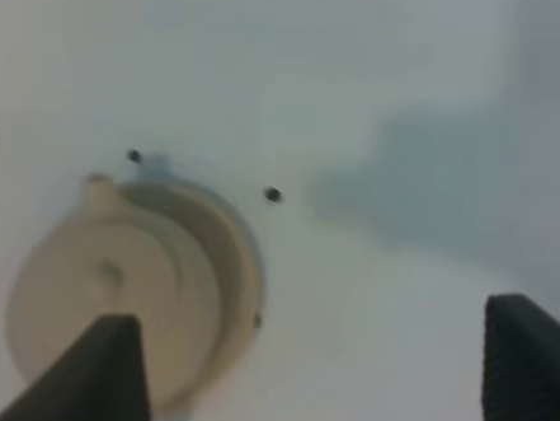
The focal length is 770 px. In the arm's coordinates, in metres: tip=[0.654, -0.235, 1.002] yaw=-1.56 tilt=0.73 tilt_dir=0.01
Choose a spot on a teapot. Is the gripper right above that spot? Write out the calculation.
Teapot: pixel (104, 304)
Spot straight below the gripper: (264, 390)
Gap right in the image ≈ -0.064 m
Gap up in the image ≈ 0.031 m
Image right, in the arm's axes = (cos(yaw), sin(yaw)) = (cos(-1.56), sin(-1.56)) = (0.011, -1.000)
Image up, in the arm's axes = (-sin(yaw), cos(yaw)) = (1.000, 0.011)
Move = gap right · image right + gap up · image up = -0.064 · (0.011, -1.000) + 0.031 · (1.000, 0.011) = (0.030, 0.064) m
Goal = tip + move = (0.654, -0.235) + (0.030, 0.064) = (0.684, -0.171) m
Length of the move = √(0.030² + 0.064²) = 0.071 m
Lined up (within 0.02 m)? 0.071 ≥ 0.02, so no
